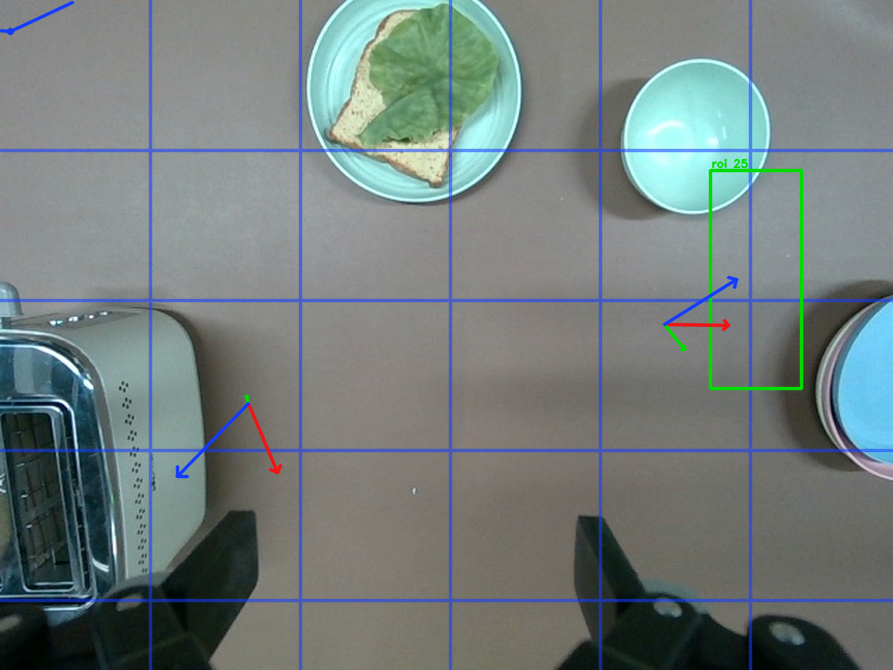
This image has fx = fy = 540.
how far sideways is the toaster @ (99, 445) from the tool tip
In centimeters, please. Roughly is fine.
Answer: left 25
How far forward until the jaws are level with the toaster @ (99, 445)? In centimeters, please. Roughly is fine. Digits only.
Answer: 22
